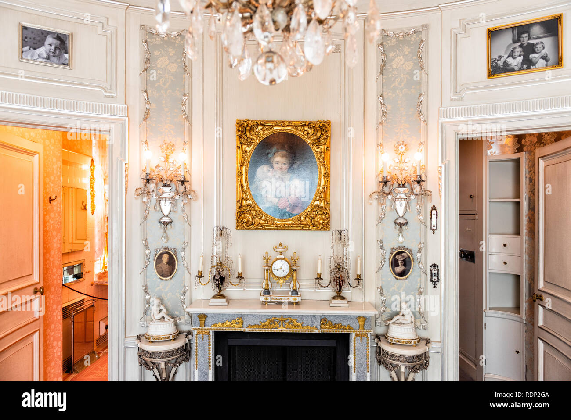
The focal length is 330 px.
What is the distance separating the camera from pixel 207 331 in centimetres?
281

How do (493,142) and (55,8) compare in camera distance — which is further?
(493,142)

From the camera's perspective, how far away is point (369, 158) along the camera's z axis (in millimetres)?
3049

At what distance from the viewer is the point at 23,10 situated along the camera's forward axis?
8.77ft

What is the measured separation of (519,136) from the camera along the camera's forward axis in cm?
359

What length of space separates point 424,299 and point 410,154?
4.34 feet

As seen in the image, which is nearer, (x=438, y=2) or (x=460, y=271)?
(x=438, y=2)

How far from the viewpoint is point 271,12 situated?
4.09 ft

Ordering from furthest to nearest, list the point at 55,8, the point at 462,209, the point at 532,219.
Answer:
the point at 462,209 > the point at 532,219 > the point at 55,8

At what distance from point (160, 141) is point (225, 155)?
60 cm

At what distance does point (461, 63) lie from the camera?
2.89 metres

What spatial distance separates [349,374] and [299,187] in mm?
1684

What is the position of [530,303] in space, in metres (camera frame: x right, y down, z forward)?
(2.56, 0.98, 3.43)

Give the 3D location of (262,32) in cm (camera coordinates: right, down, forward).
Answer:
(-8, -63, 117)

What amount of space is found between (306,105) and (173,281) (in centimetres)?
207

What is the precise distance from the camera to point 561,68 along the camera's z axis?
259 centimetres

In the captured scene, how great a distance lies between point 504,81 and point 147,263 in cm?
349

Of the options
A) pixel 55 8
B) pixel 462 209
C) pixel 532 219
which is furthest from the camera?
pixel 462 209

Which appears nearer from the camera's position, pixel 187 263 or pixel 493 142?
pixel 187 263

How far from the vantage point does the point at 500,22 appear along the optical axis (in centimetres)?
277

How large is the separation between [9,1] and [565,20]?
4.42 metres

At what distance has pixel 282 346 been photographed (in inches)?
113

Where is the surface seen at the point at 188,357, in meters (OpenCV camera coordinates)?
(-0.87, 1.33, 2.94)
